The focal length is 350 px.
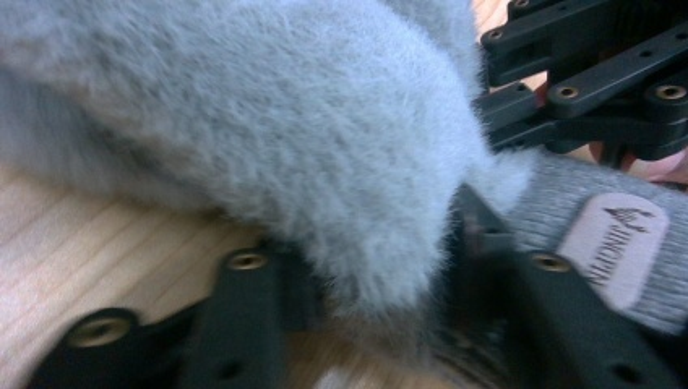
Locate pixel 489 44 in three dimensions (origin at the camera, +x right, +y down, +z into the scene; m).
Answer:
(0.048, -0.049, 0.115)

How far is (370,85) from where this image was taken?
0.254 feet

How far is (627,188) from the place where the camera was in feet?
0.29

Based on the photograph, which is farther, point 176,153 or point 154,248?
point 154,248

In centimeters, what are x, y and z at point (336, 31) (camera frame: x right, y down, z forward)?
(-0.1, -3.6, 7.7)

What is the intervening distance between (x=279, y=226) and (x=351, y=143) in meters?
0.02

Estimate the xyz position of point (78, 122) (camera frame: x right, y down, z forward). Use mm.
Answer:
(-55, -15, 72)

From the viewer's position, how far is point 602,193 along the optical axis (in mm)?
88

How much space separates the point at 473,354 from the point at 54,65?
0.10m

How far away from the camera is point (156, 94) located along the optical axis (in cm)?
6.8

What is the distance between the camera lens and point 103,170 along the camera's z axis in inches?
2.97

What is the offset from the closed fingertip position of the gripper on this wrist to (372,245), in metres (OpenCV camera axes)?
(-0.004, 0.004, -0.038)

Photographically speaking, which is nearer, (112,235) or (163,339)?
(163,339)

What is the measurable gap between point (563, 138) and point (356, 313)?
2.77 inches

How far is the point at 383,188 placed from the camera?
2.96 inches

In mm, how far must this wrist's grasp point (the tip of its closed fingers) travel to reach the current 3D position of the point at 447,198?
35

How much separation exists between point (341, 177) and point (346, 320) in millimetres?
32

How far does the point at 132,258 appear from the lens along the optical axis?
8.8cm

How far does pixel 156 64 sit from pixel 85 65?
0.51 inches

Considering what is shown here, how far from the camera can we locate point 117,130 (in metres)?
0.07

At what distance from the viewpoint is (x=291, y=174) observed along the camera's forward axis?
0.07 meters

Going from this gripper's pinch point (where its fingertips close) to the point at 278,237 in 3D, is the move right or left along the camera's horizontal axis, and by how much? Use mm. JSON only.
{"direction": "left", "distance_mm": 25}

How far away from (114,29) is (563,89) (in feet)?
0.33

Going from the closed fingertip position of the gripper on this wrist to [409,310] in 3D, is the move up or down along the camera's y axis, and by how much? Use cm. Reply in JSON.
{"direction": "down", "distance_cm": 1.9}
